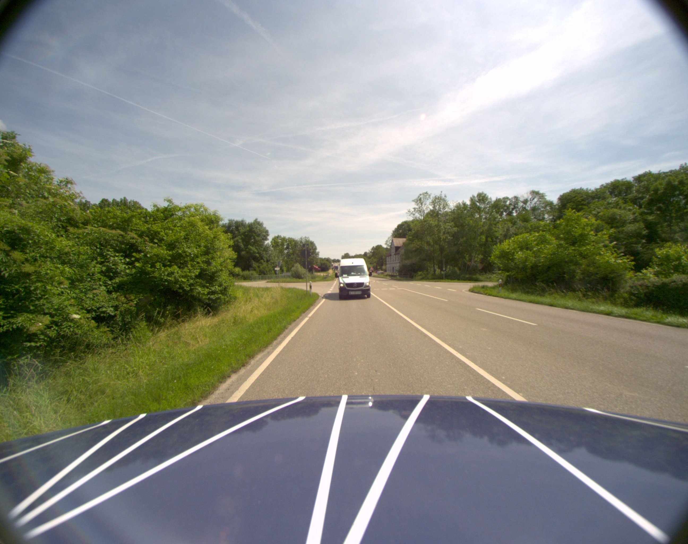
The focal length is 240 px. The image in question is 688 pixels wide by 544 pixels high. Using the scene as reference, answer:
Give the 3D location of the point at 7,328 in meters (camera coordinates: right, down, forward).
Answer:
(-4.82, 0.76, 3.44)

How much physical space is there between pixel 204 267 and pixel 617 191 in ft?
384

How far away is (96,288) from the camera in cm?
598

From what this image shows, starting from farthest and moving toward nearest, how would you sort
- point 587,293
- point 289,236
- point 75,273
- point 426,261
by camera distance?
point 289,236 → point 426,261 → point 587,293 → point 75,273

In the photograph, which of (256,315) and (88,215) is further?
(256,315)

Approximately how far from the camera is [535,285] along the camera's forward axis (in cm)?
1650

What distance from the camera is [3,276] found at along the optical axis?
3404mm

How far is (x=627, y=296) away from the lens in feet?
35.2

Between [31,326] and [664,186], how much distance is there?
211ft

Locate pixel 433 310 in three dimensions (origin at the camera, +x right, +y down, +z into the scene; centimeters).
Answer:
(373, 152, 1027)

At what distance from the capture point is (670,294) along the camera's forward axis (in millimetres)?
9197

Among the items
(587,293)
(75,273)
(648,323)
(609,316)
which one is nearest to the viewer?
(75,273)

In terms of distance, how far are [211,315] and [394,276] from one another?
43705 mm

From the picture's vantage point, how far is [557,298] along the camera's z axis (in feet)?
42.3

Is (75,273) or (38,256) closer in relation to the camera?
(38,256)

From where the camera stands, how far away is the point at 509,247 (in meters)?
18.0

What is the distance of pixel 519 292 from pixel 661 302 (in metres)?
6.55

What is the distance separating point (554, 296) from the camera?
12.9 metres

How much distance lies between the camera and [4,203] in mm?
5391

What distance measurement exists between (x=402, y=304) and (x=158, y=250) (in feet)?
33.4

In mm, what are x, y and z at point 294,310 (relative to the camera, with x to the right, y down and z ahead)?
(-2076, 1488, 9921)

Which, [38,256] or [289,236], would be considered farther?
[289,236]

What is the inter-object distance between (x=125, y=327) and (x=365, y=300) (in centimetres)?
1083
